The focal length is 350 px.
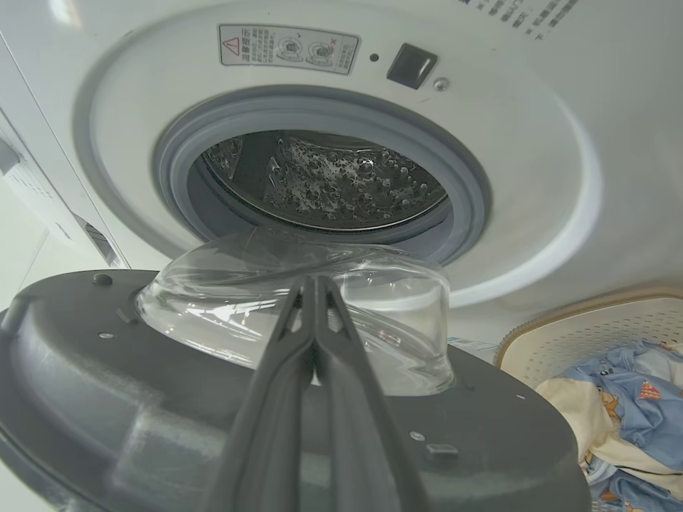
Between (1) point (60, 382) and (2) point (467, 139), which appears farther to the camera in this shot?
(2) point (467, 139)

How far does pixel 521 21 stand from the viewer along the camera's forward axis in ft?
0.556

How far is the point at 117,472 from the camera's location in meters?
0.114

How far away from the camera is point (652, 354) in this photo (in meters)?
0.389

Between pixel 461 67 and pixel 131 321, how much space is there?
0.242 metres

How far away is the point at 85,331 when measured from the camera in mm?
173

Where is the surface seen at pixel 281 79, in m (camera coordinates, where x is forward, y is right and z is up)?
(0.223, -0.038, 0.111)

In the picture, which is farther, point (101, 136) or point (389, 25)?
point (101, 136)

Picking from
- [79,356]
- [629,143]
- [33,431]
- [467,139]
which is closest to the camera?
[33,431]

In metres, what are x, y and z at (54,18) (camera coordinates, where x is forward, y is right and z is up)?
(0.181, -0.160, 0.134)

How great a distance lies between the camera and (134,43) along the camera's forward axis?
7.72 inches

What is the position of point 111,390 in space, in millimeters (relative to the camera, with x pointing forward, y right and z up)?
(134, -98, -57)

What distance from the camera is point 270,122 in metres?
0.246

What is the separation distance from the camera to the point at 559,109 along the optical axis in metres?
0.212

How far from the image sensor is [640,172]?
0.749 ft

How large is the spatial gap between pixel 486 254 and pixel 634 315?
15.6 centimetres

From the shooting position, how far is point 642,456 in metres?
0.354

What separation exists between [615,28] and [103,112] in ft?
1.015

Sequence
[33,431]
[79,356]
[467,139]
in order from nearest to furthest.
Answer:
[33,431]
[79,356]
[467,139]

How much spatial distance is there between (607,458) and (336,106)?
43.5 centimetres

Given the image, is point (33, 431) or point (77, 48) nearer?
point (33, 431)

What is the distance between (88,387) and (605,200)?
33.2 cm

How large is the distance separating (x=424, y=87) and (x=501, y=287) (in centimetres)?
26.5
